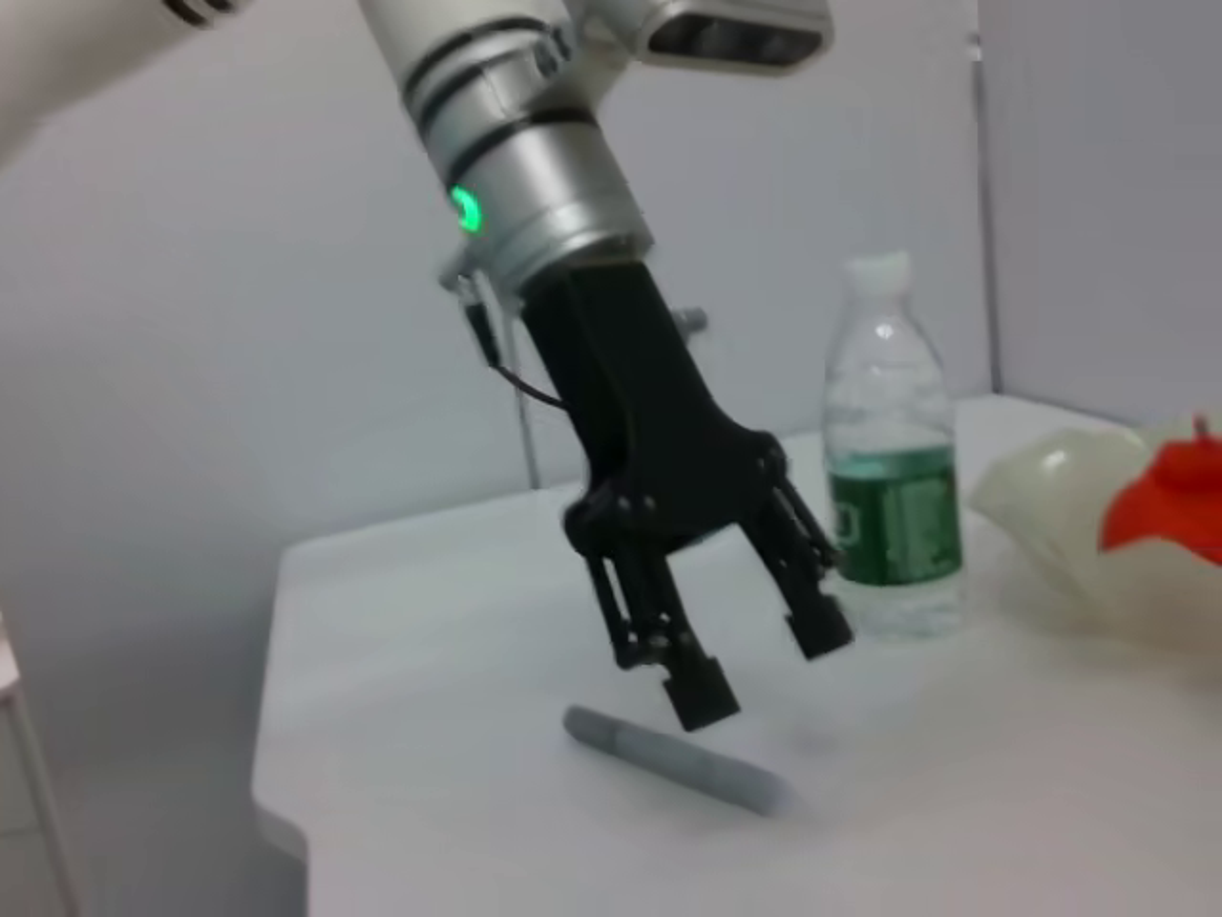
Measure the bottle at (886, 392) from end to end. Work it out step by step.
Actual span ≈ 17.3 cm
Edge pixels: (879, 258), (901, 635)
Apparent span = √((901 - 879)² + (635 - 258)²) = 378 px
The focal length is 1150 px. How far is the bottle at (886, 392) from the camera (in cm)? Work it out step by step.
Distance = focal length × actual span / apparent span = 1150 × 17.3 / 378 = 52.6 cm
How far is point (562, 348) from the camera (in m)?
0.39
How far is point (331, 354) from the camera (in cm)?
85.7
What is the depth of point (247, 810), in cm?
91.4
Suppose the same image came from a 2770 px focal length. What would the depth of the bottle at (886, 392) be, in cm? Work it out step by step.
Distance = focal length × actual span / apparent span = 2770 × 17.3 / 378 = 126.8 cm
